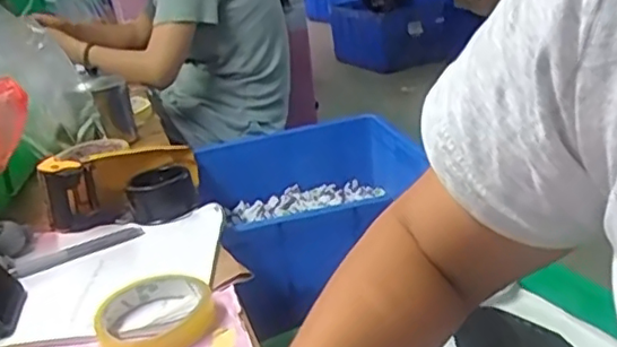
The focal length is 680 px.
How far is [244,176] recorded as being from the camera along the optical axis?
156.7cm

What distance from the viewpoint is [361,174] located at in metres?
1.60

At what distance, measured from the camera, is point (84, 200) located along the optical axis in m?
0.78

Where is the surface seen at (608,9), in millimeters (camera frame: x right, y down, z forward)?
(99, -54, 227)

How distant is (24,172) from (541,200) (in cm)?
81.0

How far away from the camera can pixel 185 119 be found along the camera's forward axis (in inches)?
63.36

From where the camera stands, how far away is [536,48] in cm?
25.6

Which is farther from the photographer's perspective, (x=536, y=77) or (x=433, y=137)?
(x=433, y=137)

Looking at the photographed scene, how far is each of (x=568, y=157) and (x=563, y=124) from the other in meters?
0.01

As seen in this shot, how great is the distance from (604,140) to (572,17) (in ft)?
0.15

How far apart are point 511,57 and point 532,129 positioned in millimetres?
32

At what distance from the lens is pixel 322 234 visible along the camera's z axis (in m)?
1.14

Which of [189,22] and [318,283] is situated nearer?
[318,283]

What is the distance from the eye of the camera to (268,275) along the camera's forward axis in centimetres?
111.4

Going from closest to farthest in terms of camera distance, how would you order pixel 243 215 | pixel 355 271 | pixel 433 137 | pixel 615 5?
pixel 615 5 → pixel 433 137 → pixel 355 271 → pixel 243 215

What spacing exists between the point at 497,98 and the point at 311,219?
84.0 cm

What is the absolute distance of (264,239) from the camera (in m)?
1.08

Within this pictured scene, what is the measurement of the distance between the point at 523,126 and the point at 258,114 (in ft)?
4.61

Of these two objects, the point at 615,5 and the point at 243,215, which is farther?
the point at 243,215

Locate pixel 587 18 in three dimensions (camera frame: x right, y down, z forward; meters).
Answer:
(0.094, -0.052, 0.233)

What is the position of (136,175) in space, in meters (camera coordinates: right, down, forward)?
(-0.205, 0.003, 0.811)

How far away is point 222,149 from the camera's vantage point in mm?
1583

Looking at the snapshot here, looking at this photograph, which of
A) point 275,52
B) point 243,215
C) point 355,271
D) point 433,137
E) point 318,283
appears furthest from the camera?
point 275,52
